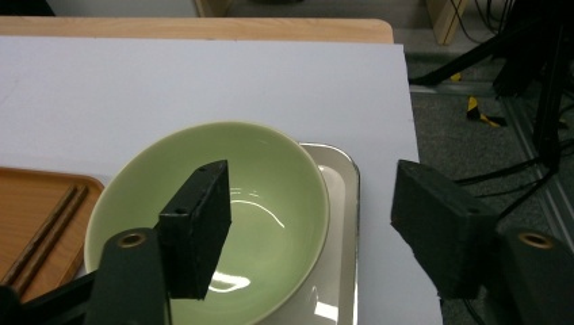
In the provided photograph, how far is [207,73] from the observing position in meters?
0.327

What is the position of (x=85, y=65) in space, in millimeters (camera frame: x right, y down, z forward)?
(-244, -118, 356)

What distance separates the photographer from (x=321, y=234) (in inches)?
5.39

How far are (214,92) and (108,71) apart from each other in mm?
146

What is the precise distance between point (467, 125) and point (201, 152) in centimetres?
113.5

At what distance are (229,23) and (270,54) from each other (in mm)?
137

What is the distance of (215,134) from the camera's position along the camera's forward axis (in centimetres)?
18.5

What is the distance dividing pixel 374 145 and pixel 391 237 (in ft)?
0.269

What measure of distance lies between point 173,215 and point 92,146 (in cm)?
25.8

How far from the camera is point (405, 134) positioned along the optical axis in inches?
9.96

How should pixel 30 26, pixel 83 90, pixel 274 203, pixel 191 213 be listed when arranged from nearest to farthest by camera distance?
pixel 191 213, pixel 274 203, pixel 83 90, pixel 30 26

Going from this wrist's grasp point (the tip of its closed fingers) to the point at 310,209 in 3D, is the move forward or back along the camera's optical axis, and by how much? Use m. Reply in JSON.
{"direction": "forward", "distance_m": 0.050}

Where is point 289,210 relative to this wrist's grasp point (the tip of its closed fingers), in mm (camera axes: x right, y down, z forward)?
(-7, 25, 77)

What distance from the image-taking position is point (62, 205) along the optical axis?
228mm

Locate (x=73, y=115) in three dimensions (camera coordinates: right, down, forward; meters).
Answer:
(-0.219, -0.048, 0.301)

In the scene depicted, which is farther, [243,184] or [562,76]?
[562,76]

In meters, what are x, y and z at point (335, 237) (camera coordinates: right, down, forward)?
(0.033, 0.052, 0.201)

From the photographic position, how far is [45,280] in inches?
7.67

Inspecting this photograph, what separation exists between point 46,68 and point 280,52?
0.950 feet

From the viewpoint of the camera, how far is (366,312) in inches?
6.78

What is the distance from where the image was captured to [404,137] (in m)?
0.252

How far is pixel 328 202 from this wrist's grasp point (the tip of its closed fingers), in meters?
0.036

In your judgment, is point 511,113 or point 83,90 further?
point 511,113

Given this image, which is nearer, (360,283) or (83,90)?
(360,283)

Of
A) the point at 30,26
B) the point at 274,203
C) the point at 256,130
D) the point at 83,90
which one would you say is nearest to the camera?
the point at 256,130

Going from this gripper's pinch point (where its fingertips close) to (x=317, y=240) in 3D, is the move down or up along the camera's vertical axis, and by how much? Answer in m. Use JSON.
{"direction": "down", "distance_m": 0.031}

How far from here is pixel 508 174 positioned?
932mm
